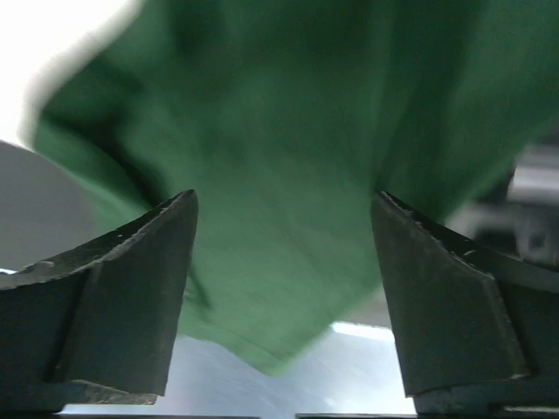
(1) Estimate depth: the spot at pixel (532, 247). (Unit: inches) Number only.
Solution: 6.2
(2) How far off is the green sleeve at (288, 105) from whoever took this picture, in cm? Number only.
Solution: 15.4
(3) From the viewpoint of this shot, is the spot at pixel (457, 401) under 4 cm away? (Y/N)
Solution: N
